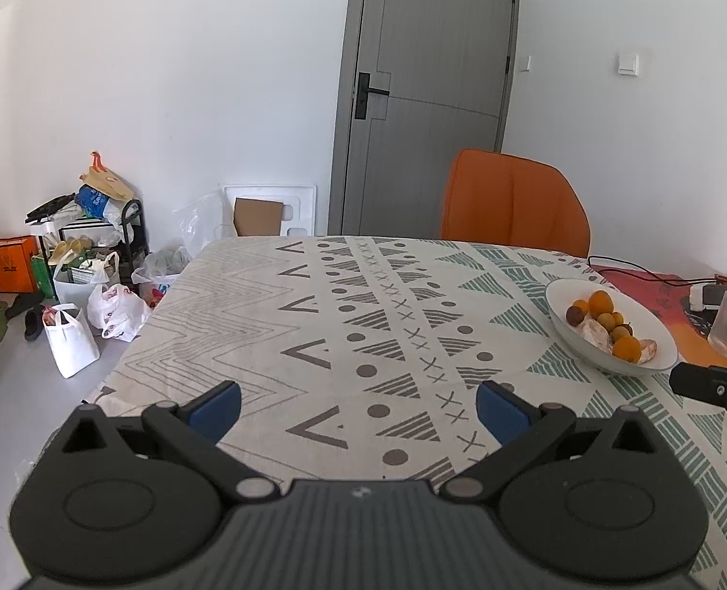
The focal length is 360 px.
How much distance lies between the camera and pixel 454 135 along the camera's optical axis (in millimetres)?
1640

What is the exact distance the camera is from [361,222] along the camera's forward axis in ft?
5.88

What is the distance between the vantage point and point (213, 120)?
4.699 feet

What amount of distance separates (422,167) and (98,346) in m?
1.75

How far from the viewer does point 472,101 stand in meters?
1.56

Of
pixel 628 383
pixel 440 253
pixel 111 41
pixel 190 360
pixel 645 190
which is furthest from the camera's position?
pixel 111 41

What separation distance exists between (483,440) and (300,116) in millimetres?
1614

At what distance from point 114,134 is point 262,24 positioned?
2.949 ft

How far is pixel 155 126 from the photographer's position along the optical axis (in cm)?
137.6

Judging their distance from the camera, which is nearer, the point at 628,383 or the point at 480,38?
the point at 628,383

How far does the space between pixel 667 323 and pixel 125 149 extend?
2109 millimetres

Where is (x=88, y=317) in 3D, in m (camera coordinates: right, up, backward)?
(-1.191, -0.093, -1.206)

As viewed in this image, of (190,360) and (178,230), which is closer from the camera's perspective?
(190,360)

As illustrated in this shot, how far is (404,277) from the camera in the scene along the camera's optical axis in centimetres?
47.0

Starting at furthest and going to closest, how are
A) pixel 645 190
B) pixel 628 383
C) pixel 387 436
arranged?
pixel 645 190, pixel 628 383, pixel 387 436

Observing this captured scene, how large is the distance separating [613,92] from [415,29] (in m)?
0.96

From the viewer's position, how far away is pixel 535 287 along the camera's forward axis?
1.609 feet

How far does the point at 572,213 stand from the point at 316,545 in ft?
3.39

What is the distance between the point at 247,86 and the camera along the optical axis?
4.543 feet

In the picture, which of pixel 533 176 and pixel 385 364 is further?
pixel 533 176

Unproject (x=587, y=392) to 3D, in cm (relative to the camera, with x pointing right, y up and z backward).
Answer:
(22.7, -9.9, -30.2)

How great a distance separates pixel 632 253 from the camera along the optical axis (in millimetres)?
923

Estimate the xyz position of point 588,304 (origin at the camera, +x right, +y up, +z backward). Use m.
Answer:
(0.312, -0.012, -0.425)
